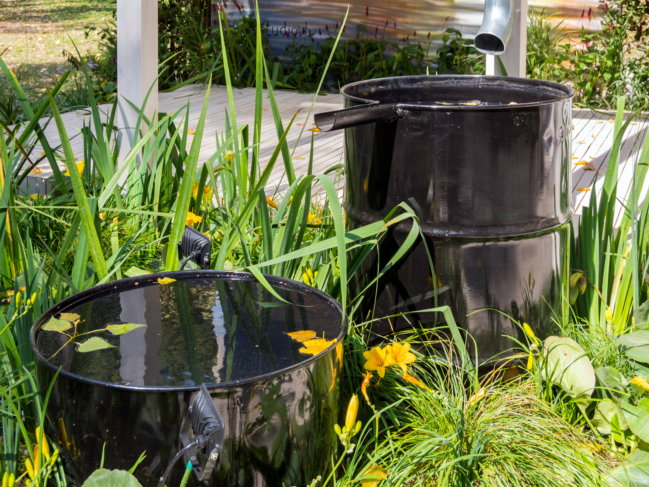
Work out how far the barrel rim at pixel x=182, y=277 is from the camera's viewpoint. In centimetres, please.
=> around 200.4 cm
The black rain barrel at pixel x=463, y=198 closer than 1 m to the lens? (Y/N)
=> N
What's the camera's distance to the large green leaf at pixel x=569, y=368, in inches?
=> around 83.0 in
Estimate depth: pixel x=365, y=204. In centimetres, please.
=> around 223.0 cm
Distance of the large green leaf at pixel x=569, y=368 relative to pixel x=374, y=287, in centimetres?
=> around 48.8 cm
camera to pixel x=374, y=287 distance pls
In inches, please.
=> around 88.0 in
